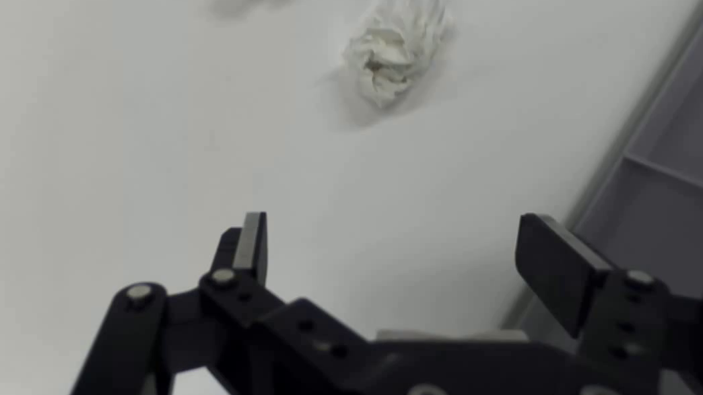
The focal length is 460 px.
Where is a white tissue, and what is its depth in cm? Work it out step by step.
Location: (388, 54)
Endpoints: (371, 11), (433, 56)
Span in the image = sqrt((433 - 371)**2 + (56 - 11)**2) = 77 px
True span ~ 4.3 cm
Distance from the camera = focal length * true span / span in the image = 460 * 4.3 / 77 = 25.7 cm
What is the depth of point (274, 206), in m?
0.295
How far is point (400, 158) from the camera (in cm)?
29.6
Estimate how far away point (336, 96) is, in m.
0.277
